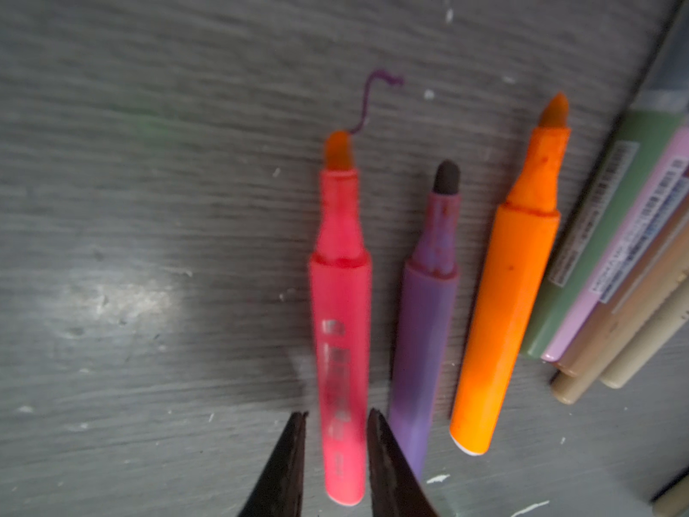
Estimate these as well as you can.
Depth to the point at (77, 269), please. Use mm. 64 millimetres.
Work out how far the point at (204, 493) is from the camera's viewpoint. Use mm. 107 millimetres.
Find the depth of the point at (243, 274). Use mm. 75 millimetres.
